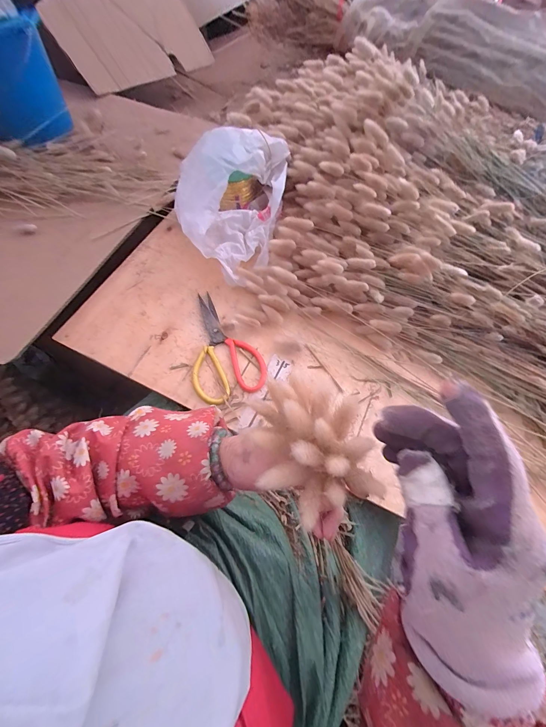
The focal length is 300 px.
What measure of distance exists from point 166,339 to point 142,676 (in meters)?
0.406

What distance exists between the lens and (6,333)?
1.555 ft

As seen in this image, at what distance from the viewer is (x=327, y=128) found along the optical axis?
578mm

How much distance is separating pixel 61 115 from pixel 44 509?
0.757 metres

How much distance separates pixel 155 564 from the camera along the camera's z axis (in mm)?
194

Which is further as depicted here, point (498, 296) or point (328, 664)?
point (498, 296)

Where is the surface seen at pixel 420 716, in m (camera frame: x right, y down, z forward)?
(0.077, 0.185, 0.157)

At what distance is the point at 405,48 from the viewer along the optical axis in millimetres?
871

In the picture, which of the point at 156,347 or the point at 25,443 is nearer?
the point at 25,443

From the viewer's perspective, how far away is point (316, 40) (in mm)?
929

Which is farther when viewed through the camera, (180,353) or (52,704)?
(180,353)

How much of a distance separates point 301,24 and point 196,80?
0.373 meters

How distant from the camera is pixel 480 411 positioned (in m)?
0.150

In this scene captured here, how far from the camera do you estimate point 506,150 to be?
2.043ft

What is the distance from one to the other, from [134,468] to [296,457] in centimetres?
17.0

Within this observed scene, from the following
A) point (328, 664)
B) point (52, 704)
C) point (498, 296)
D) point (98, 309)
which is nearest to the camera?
point (52, 704)

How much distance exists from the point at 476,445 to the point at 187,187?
51.2 cm

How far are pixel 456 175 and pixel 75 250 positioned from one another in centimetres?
69.9

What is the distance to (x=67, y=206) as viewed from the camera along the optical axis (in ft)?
1.857

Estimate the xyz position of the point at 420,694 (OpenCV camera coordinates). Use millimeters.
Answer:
(79, 177, 160)

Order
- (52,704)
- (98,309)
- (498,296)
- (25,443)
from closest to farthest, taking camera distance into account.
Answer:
(52,704) < (25,443) < (498,296) < (98,309)

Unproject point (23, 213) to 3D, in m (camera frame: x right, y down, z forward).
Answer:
(-0.456, -0.274, 0.546)

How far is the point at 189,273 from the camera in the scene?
544 mm
